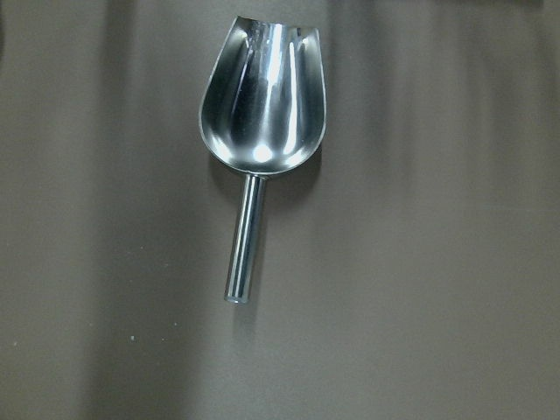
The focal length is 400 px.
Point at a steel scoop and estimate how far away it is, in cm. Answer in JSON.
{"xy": [263, 109], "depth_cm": 32.4}
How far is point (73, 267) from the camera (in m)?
0.339
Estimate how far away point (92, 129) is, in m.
0.346
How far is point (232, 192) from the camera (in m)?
0.345
